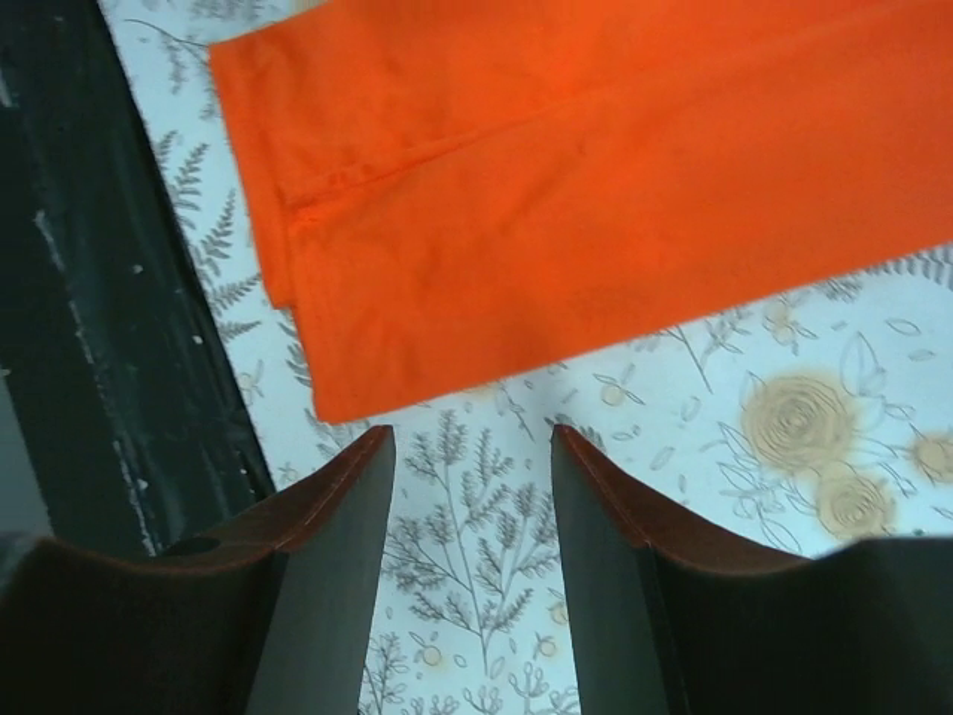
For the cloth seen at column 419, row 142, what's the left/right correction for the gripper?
Left by 26 mm.
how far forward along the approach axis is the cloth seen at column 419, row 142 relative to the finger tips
170 mm.
